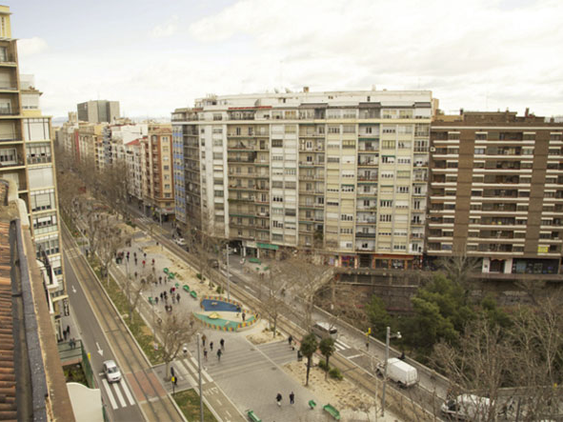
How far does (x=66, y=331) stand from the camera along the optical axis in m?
39.6

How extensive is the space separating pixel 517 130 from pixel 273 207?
33591 millimetres

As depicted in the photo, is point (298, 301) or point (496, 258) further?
point (496, 258)

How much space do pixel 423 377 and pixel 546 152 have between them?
38.5 m

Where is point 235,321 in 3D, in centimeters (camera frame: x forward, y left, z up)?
(4527, 463, -1114)

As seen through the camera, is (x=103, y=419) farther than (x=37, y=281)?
Yes

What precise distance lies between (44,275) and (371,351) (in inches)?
1116

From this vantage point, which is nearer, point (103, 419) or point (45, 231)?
point (103, 419)

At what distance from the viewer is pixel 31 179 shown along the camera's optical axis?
35153 millimetres

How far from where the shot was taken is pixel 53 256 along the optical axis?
36998mm

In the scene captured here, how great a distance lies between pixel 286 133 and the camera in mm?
62379

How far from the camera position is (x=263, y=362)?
37533 mm

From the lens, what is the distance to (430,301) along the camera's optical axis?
42772mm

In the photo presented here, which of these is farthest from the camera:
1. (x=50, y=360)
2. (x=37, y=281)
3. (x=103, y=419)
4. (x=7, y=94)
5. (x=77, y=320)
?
(x=77, y=320)

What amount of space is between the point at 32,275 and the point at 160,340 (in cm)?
3118

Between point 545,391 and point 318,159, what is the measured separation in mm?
45589

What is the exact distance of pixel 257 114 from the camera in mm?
64103

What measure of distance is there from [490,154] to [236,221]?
3624cm

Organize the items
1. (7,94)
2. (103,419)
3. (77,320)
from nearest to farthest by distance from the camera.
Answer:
1. (103,419)
2. (7,94)
3. (77,320)

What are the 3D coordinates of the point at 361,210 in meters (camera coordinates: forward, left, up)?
(60.72, -10.68, 0.13)

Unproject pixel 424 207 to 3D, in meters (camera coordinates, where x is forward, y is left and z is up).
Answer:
(59.65, -18.65, 0.50)

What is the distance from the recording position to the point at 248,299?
52.0 m

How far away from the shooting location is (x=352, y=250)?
2425 inches
